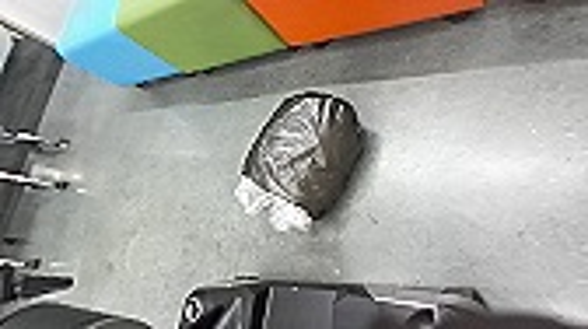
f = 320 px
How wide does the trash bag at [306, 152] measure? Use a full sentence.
The estimated width of the trash bag at [306, 152] is 27.4 cm.

